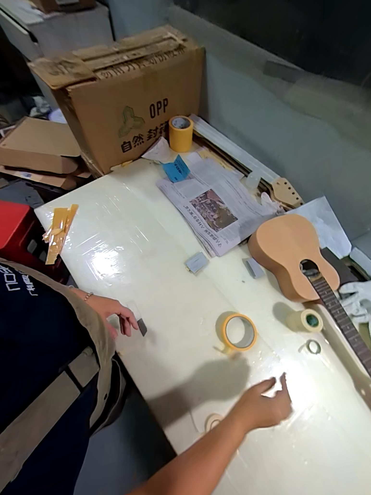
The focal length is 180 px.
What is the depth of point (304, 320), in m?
0.48
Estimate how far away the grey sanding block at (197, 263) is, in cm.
60.0
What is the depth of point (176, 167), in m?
0.76
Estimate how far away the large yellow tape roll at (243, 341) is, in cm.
51.3
